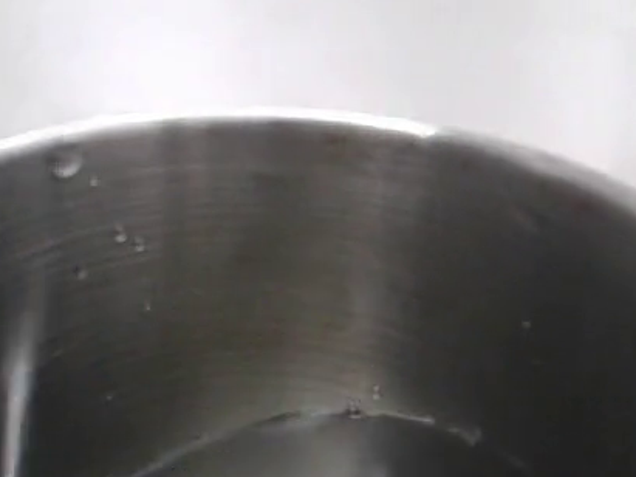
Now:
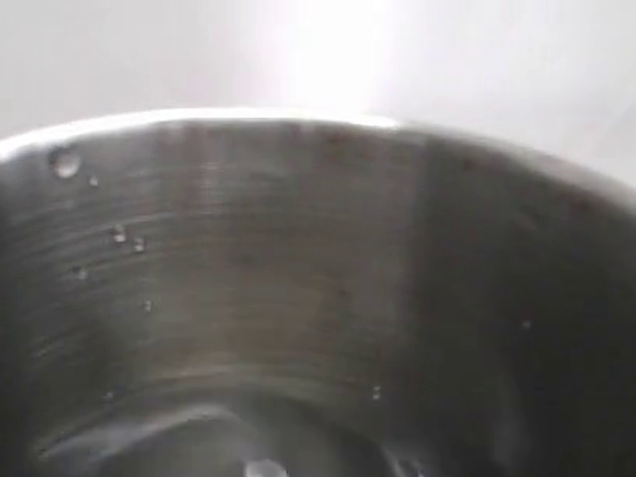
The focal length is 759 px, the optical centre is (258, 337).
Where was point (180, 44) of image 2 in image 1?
out of view
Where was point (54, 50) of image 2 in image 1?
out of view
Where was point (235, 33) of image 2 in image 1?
out of view
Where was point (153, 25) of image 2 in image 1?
out of view
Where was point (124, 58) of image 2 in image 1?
out of view
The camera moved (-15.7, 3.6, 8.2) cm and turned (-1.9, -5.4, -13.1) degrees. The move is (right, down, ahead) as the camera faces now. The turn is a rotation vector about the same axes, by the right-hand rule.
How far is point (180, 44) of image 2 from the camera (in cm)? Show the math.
In image 1: out of view, so can't triangulate
Depth ≈ 18.7 cm
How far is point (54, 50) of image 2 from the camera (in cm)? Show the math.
In image 1: out of view, so can't triangulate
Depth ≈ 18.4 cm
